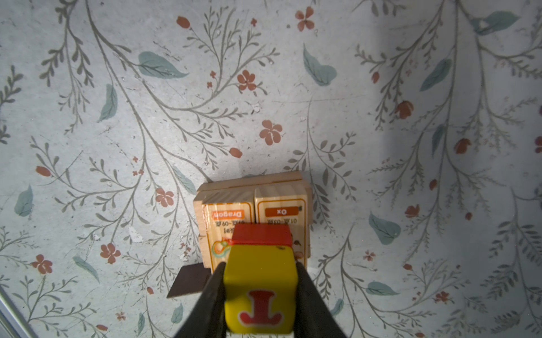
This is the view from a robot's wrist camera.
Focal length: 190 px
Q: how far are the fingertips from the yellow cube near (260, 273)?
0.8 in.
